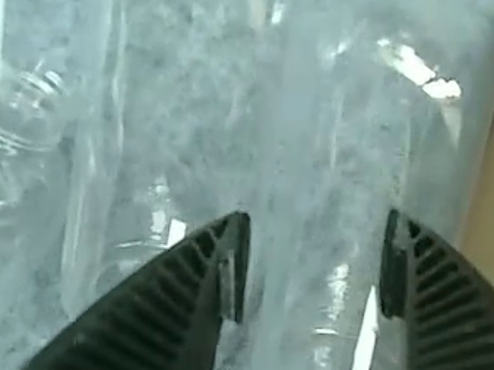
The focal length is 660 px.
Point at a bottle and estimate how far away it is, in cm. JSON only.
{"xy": [392, 78], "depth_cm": 15.6}
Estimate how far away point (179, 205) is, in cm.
16.5
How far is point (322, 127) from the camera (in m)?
0.159
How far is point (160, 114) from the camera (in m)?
0.157
